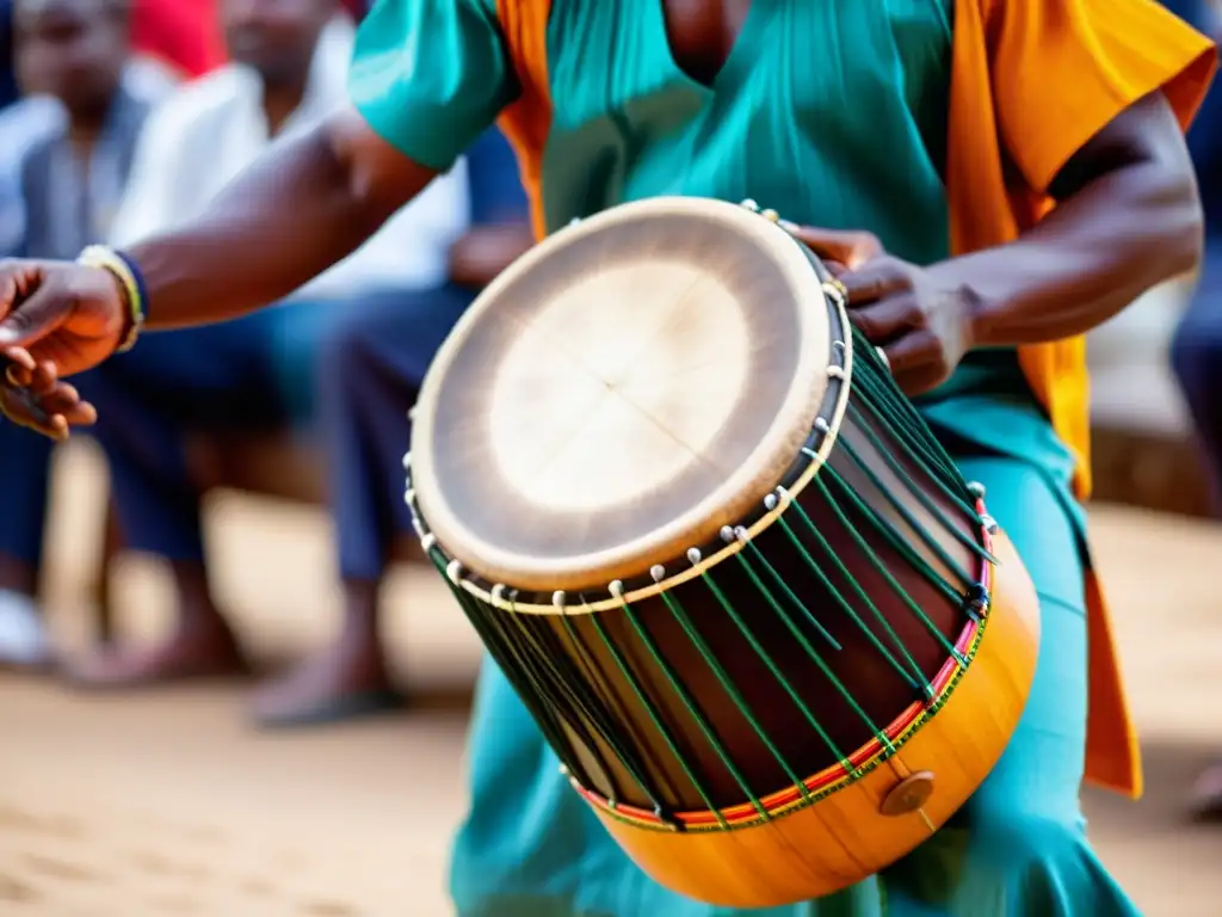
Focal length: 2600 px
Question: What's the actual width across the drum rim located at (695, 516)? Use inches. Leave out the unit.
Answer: 10.6

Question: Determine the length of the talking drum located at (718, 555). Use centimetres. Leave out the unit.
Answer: 40.6

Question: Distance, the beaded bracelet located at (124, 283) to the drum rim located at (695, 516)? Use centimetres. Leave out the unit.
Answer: 43.2

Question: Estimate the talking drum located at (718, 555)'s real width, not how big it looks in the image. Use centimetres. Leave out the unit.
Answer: 27.8

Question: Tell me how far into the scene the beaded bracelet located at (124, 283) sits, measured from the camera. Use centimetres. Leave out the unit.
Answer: 163.5

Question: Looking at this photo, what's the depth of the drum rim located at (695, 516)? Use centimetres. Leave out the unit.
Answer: 142.9

